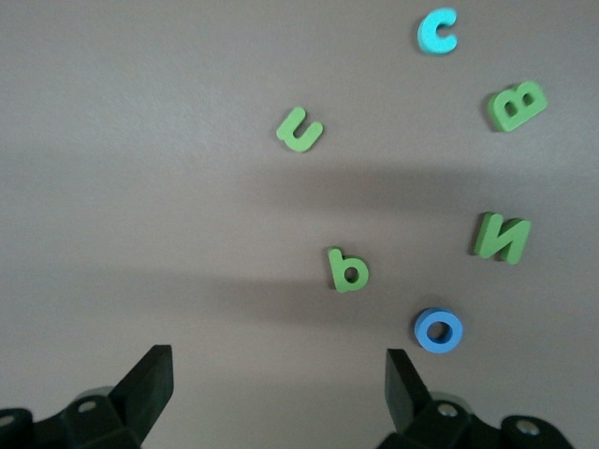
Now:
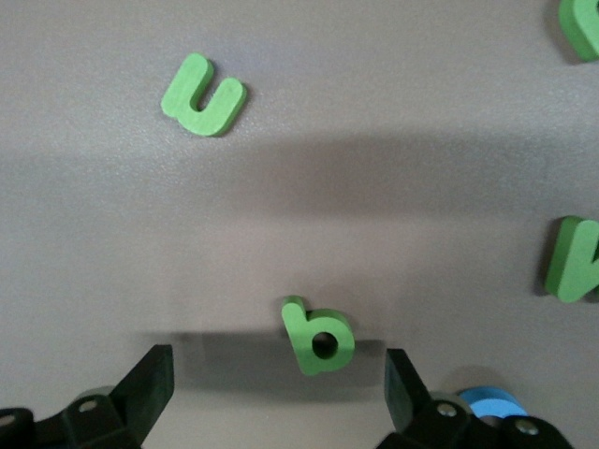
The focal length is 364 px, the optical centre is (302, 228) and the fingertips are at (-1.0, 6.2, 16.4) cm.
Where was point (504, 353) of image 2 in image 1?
[449, 287]
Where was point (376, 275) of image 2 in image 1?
[383, 238]
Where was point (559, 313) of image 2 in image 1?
[479, 265]
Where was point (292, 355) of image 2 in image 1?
[330, 281]
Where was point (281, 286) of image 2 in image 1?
[328, 240]
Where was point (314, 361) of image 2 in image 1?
[345, 284]
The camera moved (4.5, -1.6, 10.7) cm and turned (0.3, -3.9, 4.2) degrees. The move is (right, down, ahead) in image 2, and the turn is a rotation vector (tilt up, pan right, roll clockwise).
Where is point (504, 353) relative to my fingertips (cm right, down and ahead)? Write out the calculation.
Same point in image 1: (449, 287)
Lens distortion: small
Without the rotation = (449, 287) rotated by (-0.3, 3.9, -4.2) degrees = (483, 279)
Parallax in y = 279 - 353 = -74 px
Pixels from centre = 279 - 228 = 51 px
Depth = (focal length * move down - pixels from centre * move ahead) / parallax = (364 * (-1.6) - 51 * 10.7) / (-74) = (-582.4 - 545.7) / (-74) = -1128.1 / (-74) = 15.2 cm
Right of the camera = (x - centre x) * depth / focal length = (504 - 302) * 15.2 / 364 = 8.4 cm
Down from the camera = (y - centre y) * depth / focal length = (353 - 228) * 15.2 / 364 = 5.2 cm
Offset = (right, down, depth) - fingertips = (8.4, 5.2, 15.2) - (-1.0, 6.2, 16.4) = (9.4, -1.0, -1.2) cm
Between the fingers? no
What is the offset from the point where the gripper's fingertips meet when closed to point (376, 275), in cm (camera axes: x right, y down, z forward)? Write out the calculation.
Same point in image 1: (383, 238)
Lens distortion: small
Without the rotation = (383, 238) rotated by (-0.3, 3.9, -4.2) degrees = (410, 233)
Parallax in y = 233 - 275 = -42 px
Pixels from centre = 233 - 228 = 5 px
Depth = (focal length * move down - pixels from centre * move ahead) / parallax = (364 * (-1.6) - 5 * 10.7) / (-42) = (-582.4 - 53.5) / (-42) = -635.9 / (-42) = 15.1 cm
Right of the camera = (x - centre x) * depth / focal length = (376 - 302) * 15.1 / 364 = 3.1 cm
Down from the camera = (y - centre y) * depth / focal length = (275 - 228) * 15.1 / 364 = 1.9 cm
Offset = (right, down, depth) - fingertips = (3.1, 1.9, 15.1) - (-1.0, 6.2, 16.4) = (4.1, -4.3, -1.3) cm
Between the fingers? no
